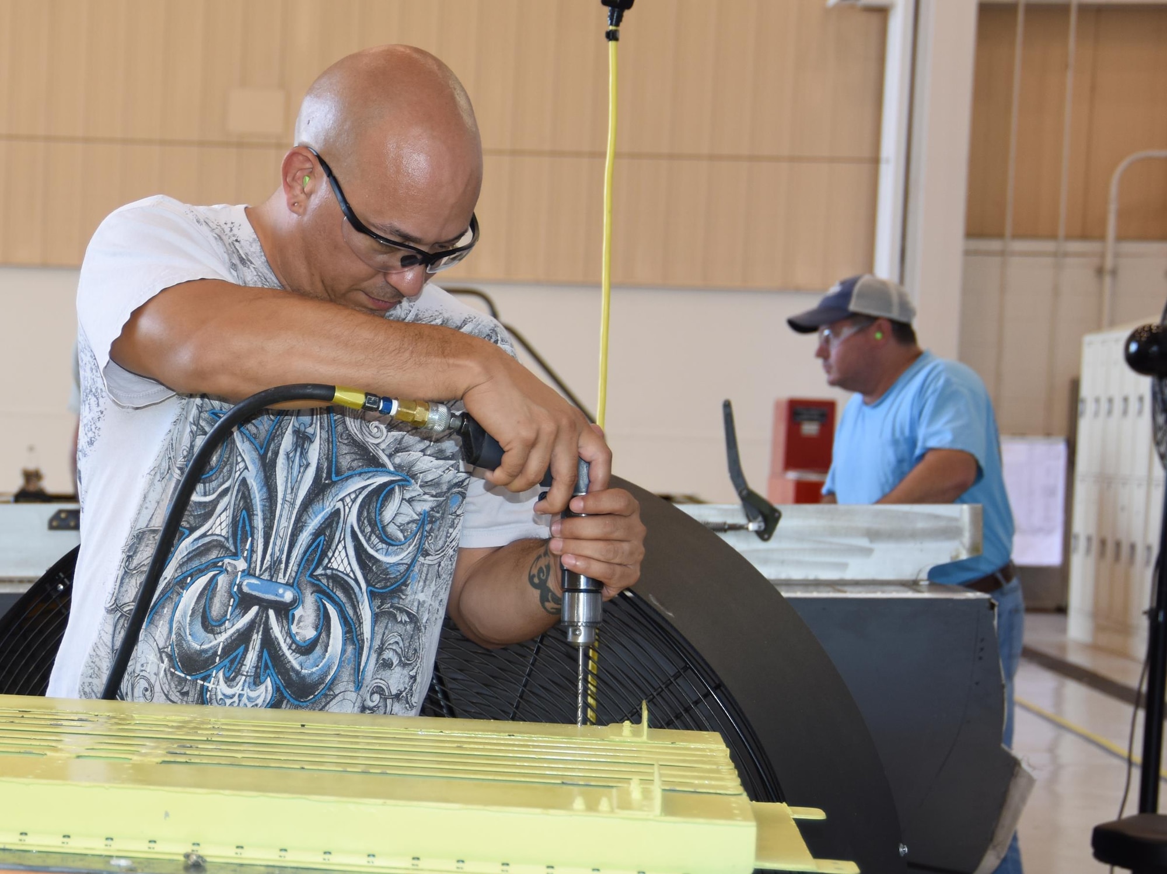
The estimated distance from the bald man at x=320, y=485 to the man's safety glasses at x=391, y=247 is twenty-seven centimetres.
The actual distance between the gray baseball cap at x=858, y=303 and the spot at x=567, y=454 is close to one hundred ninety-three centimetres.
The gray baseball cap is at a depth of three hundred forty-two centimetres.
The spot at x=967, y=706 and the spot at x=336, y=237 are one hundred six centimetres apart.
